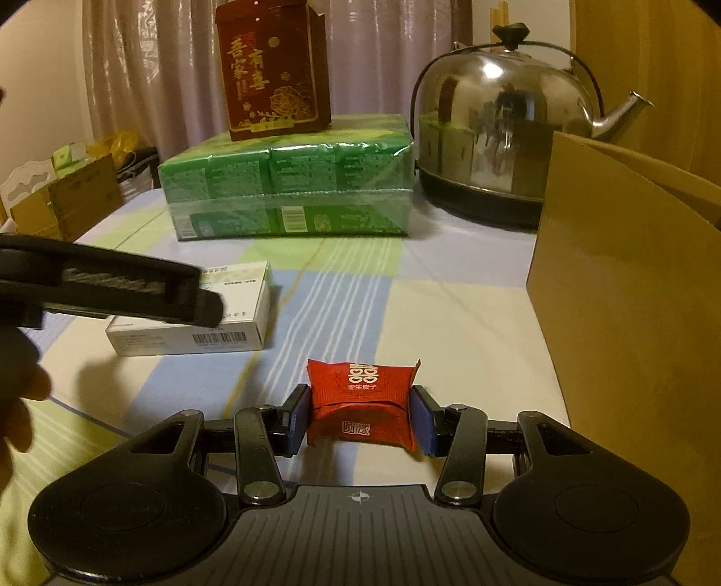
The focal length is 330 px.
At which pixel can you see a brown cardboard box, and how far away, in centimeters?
(631, 293), 10.3 centimeters

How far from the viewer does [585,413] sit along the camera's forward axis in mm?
135

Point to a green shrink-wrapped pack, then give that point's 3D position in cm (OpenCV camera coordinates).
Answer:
(289, 189), at (-6.4, -11.3, 29.3)

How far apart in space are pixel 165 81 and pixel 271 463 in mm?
1630

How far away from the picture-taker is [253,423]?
87mm

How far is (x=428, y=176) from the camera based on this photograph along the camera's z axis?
0.367m

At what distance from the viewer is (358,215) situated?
0.304 meters

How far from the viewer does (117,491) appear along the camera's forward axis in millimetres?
46

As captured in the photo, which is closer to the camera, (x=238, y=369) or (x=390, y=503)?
(x=390, y=503)

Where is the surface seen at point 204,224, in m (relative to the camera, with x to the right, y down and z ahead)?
(-0.163, -0.093, 0.324)

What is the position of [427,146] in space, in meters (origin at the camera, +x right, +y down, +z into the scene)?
(0.081, -0.193, 0.355)

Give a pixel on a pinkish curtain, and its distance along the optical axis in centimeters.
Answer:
[158, 68], 98.4 centimeters

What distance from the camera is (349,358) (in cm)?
20.2

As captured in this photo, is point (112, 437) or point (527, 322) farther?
point (527, 322)

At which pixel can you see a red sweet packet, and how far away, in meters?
[363, 399], 0.132 meters

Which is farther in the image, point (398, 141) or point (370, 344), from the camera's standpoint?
point (398, 141)

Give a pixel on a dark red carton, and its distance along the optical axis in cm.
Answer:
(275, 72), 26.9 cm

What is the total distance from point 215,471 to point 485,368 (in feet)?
0.513

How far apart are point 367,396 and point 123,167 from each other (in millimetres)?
1444

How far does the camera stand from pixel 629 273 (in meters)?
0.105

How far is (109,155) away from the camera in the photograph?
0.901m

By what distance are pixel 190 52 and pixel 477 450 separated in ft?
5.087

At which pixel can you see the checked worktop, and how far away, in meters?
(451,325), 0.220 meters
